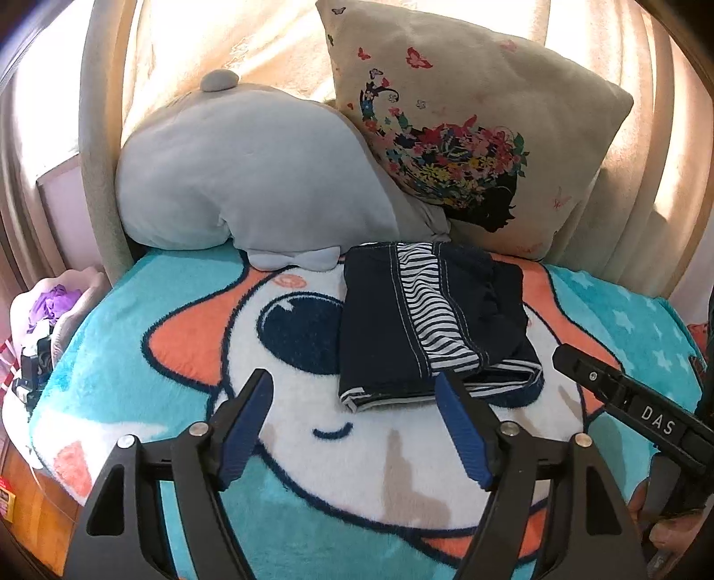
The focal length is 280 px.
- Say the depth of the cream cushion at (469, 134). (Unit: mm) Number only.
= 217
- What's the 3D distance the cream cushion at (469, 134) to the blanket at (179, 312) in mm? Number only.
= 332
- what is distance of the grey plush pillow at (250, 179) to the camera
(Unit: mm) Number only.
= 232
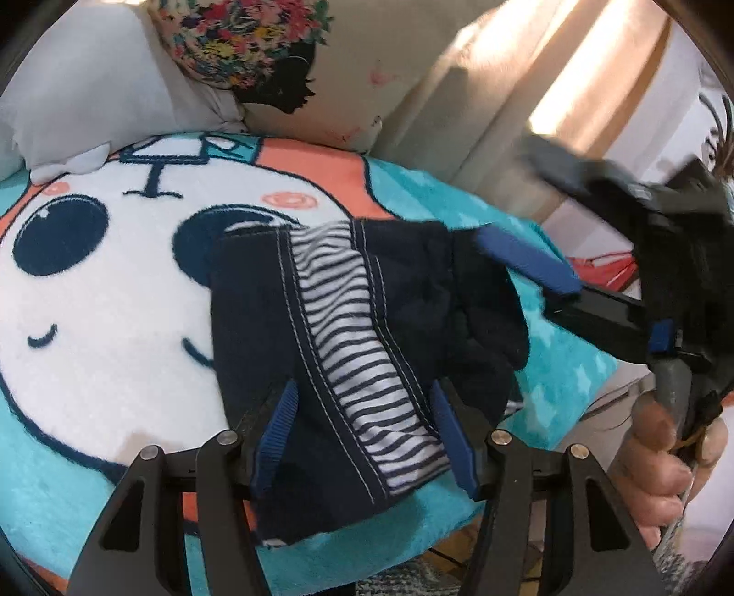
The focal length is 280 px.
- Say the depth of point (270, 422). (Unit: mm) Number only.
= 83
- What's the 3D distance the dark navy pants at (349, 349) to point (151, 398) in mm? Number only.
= 99
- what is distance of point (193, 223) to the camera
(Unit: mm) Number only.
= 165
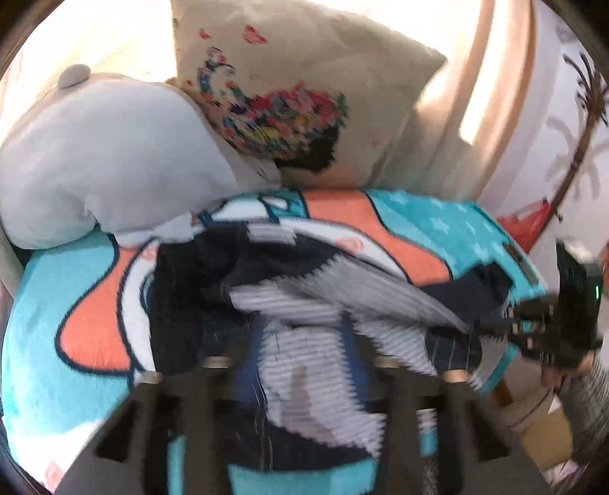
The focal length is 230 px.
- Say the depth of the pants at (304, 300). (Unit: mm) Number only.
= 193
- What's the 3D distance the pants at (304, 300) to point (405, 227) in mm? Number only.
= 266
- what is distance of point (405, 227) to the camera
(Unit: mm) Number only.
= 374
